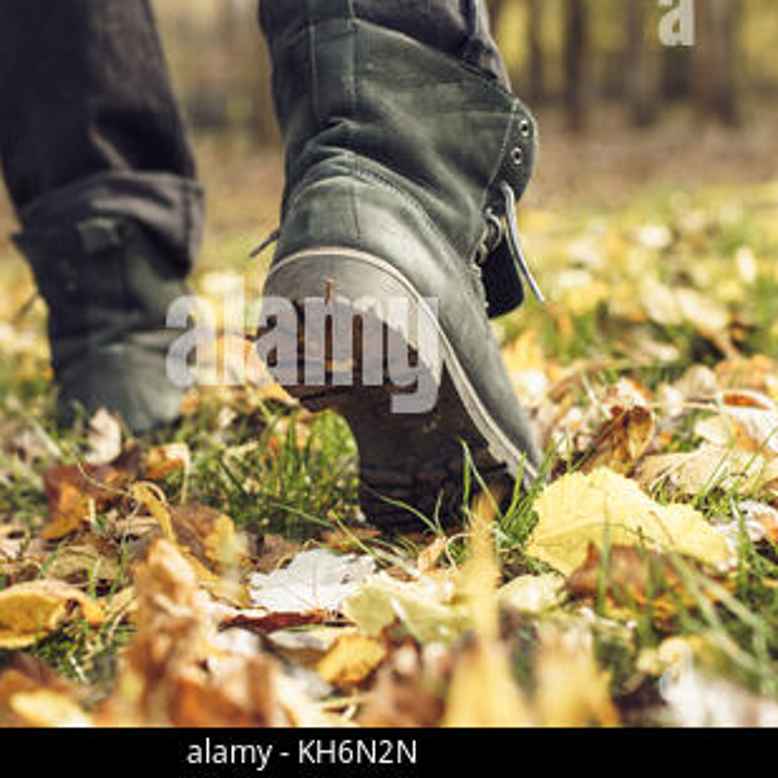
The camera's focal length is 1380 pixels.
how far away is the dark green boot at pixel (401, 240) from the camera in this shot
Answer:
67.3cm
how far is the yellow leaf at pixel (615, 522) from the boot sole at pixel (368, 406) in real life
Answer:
13.2cm
